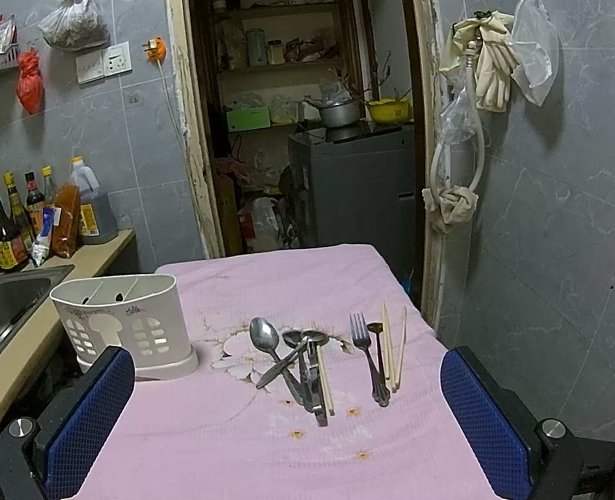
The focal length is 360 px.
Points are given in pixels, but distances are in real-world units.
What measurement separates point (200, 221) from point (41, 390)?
0.659 meters

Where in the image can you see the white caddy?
(126, 319)

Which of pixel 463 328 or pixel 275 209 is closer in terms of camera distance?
pixel 463 328

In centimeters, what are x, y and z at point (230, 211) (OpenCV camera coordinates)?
(-41.0, -20.5, 188.9)

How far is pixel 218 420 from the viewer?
364 millimetres

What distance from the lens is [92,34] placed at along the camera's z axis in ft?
2.320

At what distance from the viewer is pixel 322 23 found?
198.0 cm

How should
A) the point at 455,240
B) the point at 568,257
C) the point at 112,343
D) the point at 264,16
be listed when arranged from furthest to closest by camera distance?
the point at 264,16
the point at 455,240
the point at 568,257
the point at 112,343

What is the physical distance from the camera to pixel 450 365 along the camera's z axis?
0.337 feet

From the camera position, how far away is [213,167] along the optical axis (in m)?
1.089

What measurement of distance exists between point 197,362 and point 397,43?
5.306 feet

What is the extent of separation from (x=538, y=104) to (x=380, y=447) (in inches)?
27.67

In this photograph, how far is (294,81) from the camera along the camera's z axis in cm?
210.4

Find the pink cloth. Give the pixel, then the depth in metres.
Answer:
(282,496), 0.271 metres

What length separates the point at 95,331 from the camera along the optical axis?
391mm

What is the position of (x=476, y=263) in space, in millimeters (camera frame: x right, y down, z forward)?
(557, 46, 1104)

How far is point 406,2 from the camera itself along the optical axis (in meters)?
0.918

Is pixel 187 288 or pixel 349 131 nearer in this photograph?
pixel 187 288

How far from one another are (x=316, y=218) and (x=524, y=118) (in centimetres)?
88.8

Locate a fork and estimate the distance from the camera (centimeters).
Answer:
(364, 343), 47.9 centimeters
